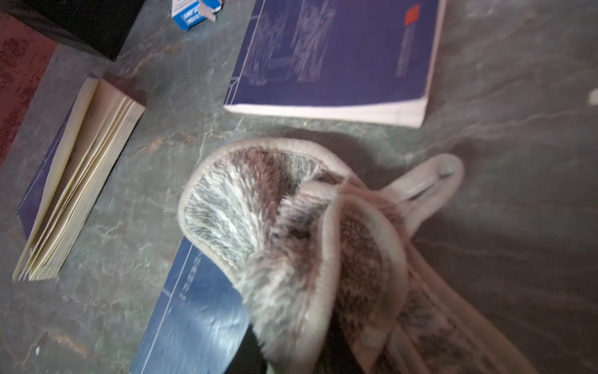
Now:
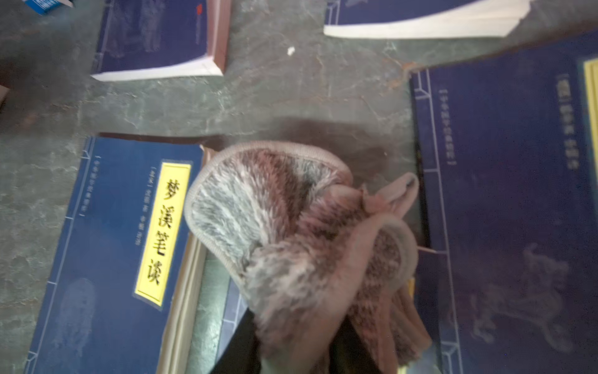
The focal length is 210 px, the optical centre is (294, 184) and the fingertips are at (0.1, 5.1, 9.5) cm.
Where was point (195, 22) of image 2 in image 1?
[400, 40]
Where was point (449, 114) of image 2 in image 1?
out of view
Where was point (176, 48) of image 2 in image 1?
[353, 80]
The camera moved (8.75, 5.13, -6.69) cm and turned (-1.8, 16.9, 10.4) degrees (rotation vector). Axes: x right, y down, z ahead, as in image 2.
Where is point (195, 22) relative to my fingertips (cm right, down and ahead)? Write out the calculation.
In image 1: (400, 40)
Lens distortion: small
Corrected for the turn = (400, 40) rotated by (1.8, -16.9, -10.4) degrees = (307, 32)
Shift in x = 307 - 195 = 112 px
Pixels from centre = 307 - 294 = 13 px
Depth = (focal length * move right - pixels from centre * move ahead) / shift = (210 * 8.75 - 13 * (-6.69)) / 112 = (1837.5 - (-86.97)) / 112 = 1924.47 / 112 = 17.2 cm
Right of the camera ≈ -8.2 cm
Down from the camera ≈ -12.3 cm
Offset = (right, down, depth) - fingertips = (-8.2, -12.3, 17.2) - (0.1, 5.1, 9.5) = (-8.3, -17.4, 7.7) cm
Between the fingers? no
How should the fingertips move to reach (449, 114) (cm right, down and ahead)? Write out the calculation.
In image 1: out of view, so can't triangulate
Estimated depth ≈ 14.1 cm
Right of the camera ≈ 10.4 cm
Down from the camera ≈ -4.4 cm
Offset = (right, down, depth) - fingertips = (10.4, -4.4, 14.1) - (0.1, 5.1, 9.5) = (10.3, -9.5, 4.6) cm
Between the fingers? no
